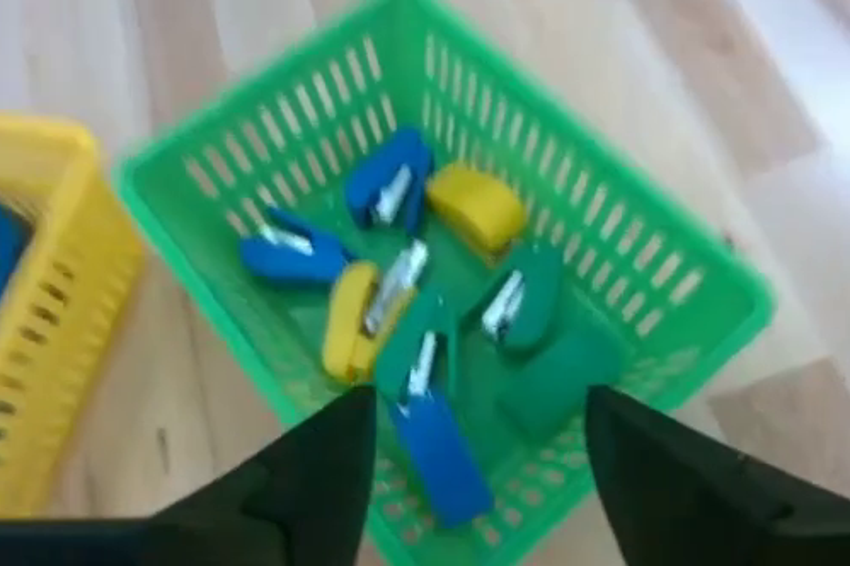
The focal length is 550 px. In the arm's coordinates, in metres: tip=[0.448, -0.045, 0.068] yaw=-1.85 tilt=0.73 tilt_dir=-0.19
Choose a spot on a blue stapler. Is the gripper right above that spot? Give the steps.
Blue stapler: at (440, 452)
Going straight down, the gripper lands at: (486, 456)
Gap right in the picture ≈ -0.013 m
Gap up in the picture ≈ -0.002 m
Picture right, in the arm's axes = (cos(yaw), sin(yaw)) = (cos(-1.85), sin(-1.85)) = (-0.276, -0.961)
Picture up, in the arm's axes = (-sin(yaw), cos(yaw)) = (0.961, -0.276)
Move = gap right × picture right + gap up × picture up = -0.013 × (-0.276, -0.961) + (-0.002) × (0.961, -0.276) = (0.002, 0.013) m
New position = tip + move = (0.448, -0.045) + (0.002, 0.013) = (0.450, -0.032) m
Distance to move = √(0.002² + 0.013²) = 0.013 m
Lined up (within 0.02 m)? 0.013 < 0.02, so yes
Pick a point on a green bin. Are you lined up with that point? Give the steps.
Green bin: at (661, 239)
Going straight down, the gripper lands at: (486, 456)
Gap right in the picture ≈ 0.051 m
Gap up in the picture ≈ 0.052 m
Picture right, in the arm's axes = (cos(yaw), sin(yaw)) = (cos(-1.85), sin(-1.85)) = (-0.276, -0.961)
Picture up, in the arm's axes = (-sin(yaw), cos(yaw)) = (0.961, -0.276)
Move = gap right × picture right + gap up × picture up = 0.051 × (-0.276, -0.961) + 0.052 × (0.961, -0.276) = (0.036, -0.063) m
New position = tip + move = (0.448, -0.045) + (0.036, -0.063) = (0.484, -0.108) m
Distance to move = √(0.036² + (-0.063)²) = 0.073 m
Lined up (within 0.02 m)? 0.073 ≥ 0.02, so no
